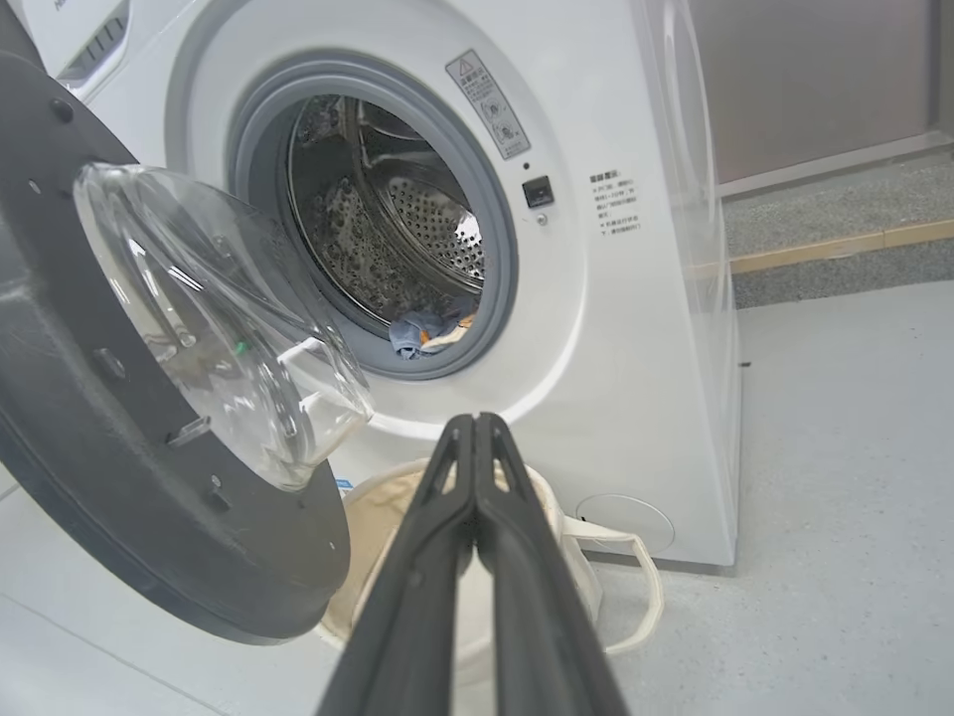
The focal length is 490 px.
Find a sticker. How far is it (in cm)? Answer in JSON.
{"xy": [467, 71], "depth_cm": 36.7}
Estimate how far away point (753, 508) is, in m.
0.622
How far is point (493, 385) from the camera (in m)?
0.549
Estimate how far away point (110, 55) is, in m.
0.486
